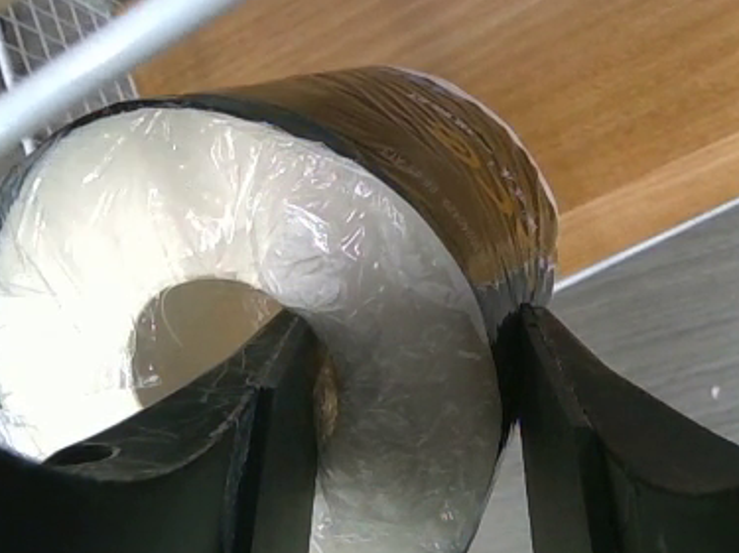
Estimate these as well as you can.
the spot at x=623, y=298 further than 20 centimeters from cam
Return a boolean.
true
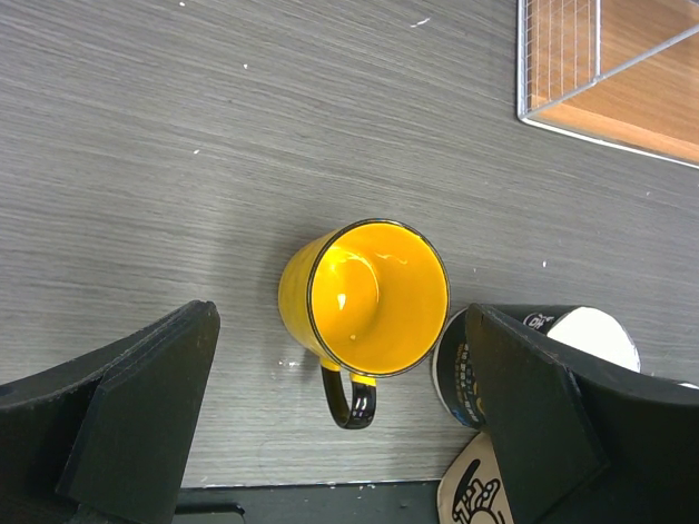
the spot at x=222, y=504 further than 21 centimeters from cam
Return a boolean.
true
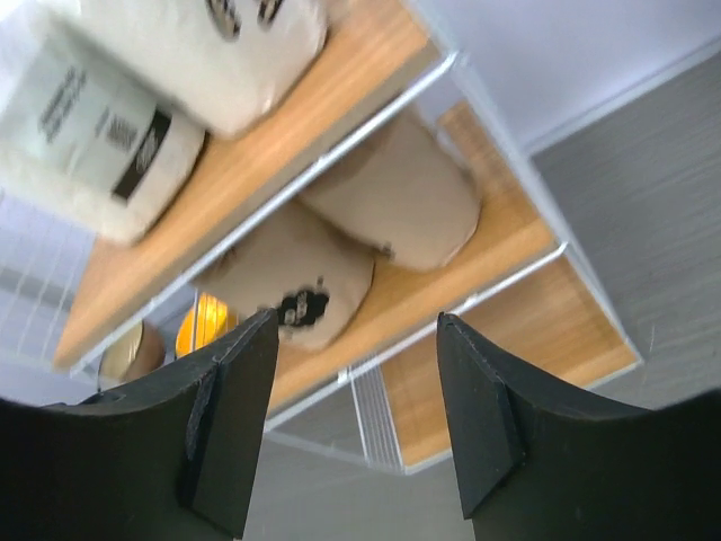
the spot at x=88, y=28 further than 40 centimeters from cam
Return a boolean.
false
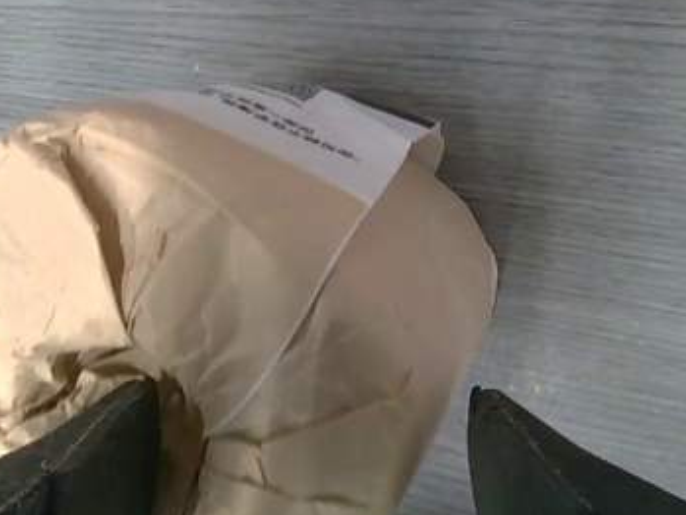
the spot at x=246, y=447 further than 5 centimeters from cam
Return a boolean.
true
